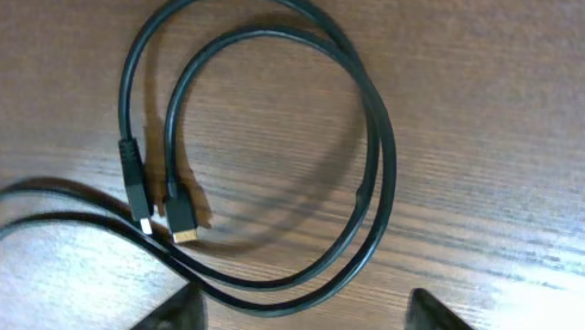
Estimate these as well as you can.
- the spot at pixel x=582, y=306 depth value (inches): 6.9
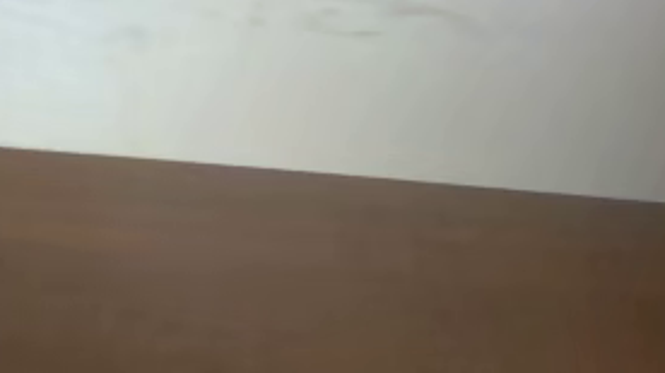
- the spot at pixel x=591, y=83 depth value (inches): 24.4
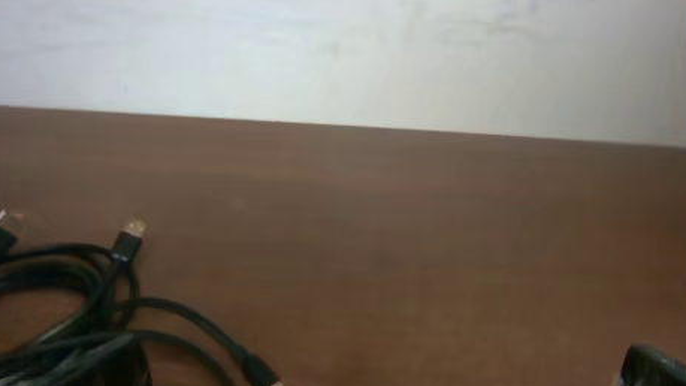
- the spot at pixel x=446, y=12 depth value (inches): 21.4
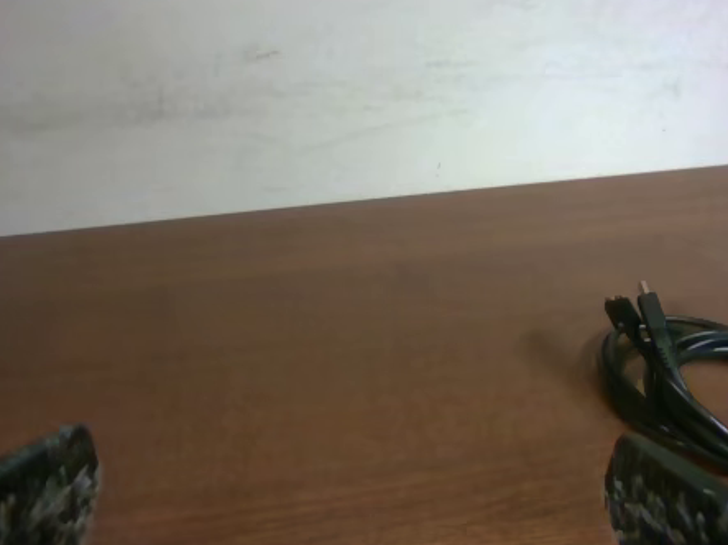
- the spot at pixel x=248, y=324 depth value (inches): 16.7
